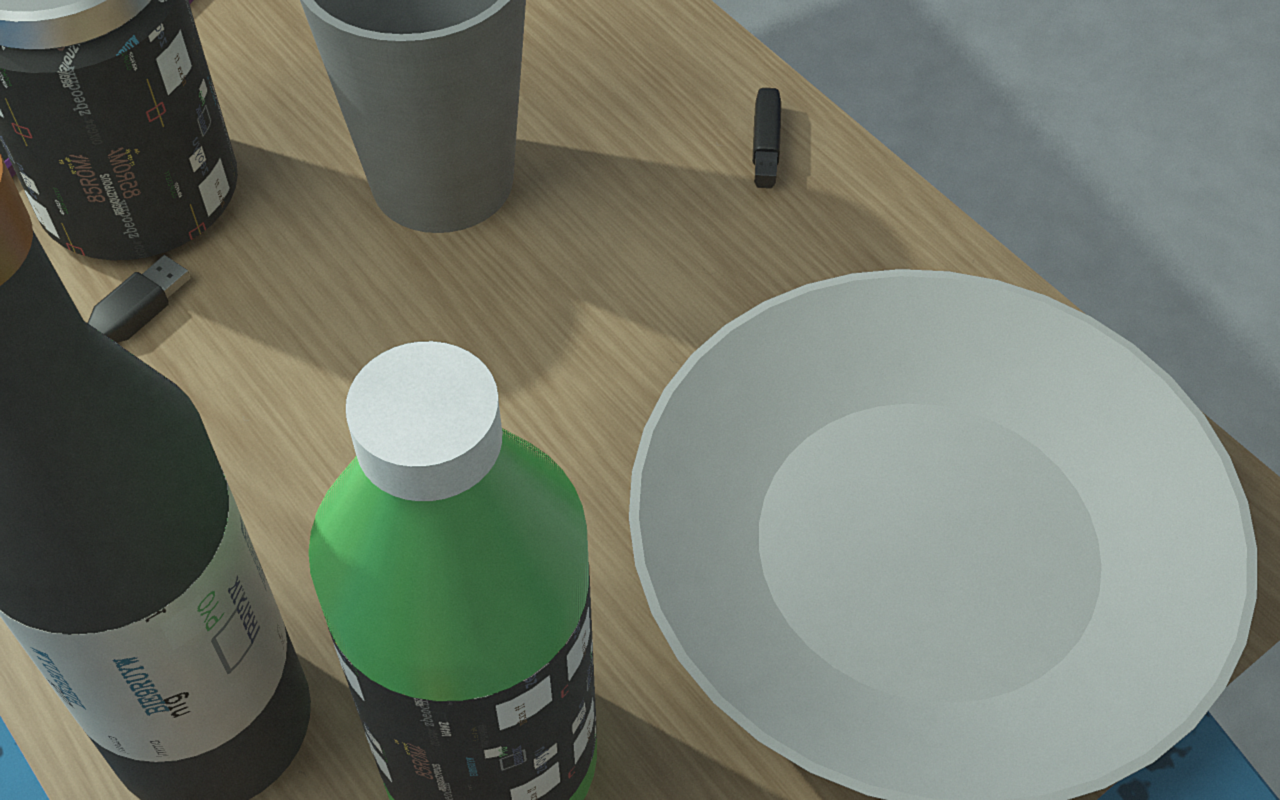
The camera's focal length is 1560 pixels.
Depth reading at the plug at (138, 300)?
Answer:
About 53.7 centimetres.
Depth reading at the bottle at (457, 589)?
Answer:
About 32.6 centimetres.
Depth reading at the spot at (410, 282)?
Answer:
About 55.6 centimetres.
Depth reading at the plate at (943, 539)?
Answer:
About 49.2 centimetres.
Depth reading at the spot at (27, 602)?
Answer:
About 33.8 centimetres.
